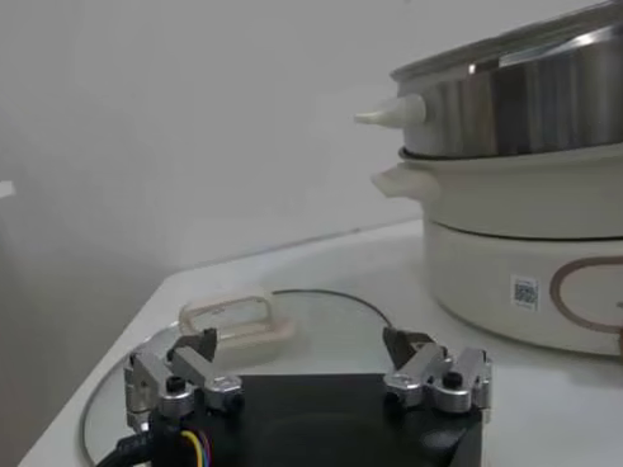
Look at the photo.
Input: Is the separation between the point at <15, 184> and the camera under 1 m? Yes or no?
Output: yes
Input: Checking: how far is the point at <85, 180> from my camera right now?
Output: about 0.651 m
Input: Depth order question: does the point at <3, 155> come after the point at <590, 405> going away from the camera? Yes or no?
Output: yes
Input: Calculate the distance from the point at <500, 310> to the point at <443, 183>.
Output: about 0.101 m
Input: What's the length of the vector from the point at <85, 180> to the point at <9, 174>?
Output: about 0.125 m
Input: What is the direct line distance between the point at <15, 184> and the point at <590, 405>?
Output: about 0.775 m
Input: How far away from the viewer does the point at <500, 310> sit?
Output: about 0.315 m
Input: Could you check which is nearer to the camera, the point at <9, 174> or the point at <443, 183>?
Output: the point at <443, 183>
